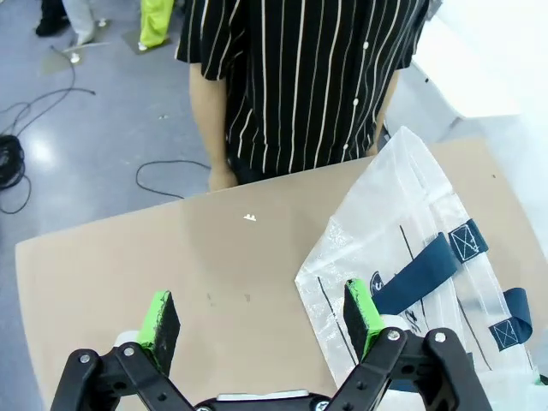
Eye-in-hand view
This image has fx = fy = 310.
Question: What is the depth separation between the surface at (199, 20) and the surface at (317, 78), the farther of the two in cm? Round it.
Answer: approx. 8 centimetres

Question: So how far away from us is the surface at (147, 276) in this picture in cm? Round it.
Answer: approx. 44 centimetres

Question: Which is closest to the camera between the surface at (248, 99) and the surface at (329, 31)?
Answer: the surface at (329, 31)

